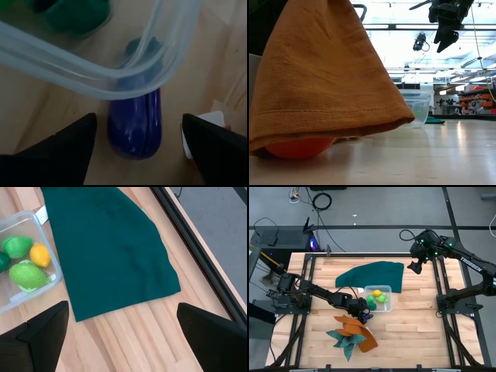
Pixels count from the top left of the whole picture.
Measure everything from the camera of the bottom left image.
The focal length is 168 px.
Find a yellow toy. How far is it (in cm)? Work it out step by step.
Location: (39, 255)
Edges: (36, 264), (45, 246)
Size in the image = √((45 - 36)² + (264 - 246)²) = 20 px
Real size ≈ 4.2 cm
Depth = focal length · real size / size in the image = 168 · 4.2 / 20 = 35.3 cm
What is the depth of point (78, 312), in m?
0.351
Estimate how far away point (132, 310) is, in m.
0.347
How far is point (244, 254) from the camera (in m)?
1.195
